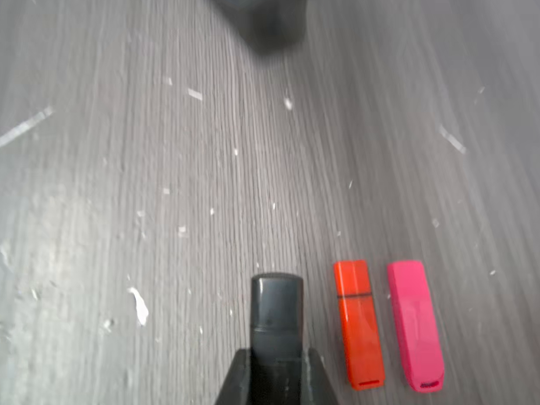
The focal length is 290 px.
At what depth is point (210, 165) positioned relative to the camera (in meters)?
0.166

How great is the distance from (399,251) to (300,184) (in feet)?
0.220

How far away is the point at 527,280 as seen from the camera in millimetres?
175

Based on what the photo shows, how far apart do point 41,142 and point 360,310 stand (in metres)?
0.182

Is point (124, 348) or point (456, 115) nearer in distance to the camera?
point (124, 348)

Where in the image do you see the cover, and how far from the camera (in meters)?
(277, 296), 0.094 meters

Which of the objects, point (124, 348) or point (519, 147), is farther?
point (519, 147)

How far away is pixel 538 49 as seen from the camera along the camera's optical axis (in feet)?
0.802

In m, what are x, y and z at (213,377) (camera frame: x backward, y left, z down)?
(-0.135, 0.025, 0.073)

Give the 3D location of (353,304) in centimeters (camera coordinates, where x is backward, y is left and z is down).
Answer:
(-14.6, -4.1, 4.7)

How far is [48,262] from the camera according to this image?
0.140m

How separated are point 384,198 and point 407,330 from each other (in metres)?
0.069

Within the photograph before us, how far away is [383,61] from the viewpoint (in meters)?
0.210

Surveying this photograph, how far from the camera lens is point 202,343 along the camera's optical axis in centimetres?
13.9

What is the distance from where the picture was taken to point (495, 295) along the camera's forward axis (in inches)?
6.64

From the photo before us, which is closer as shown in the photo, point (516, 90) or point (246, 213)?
point (246, 213)

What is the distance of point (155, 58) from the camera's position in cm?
18.2

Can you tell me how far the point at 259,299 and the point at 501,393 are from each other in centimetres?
15.3
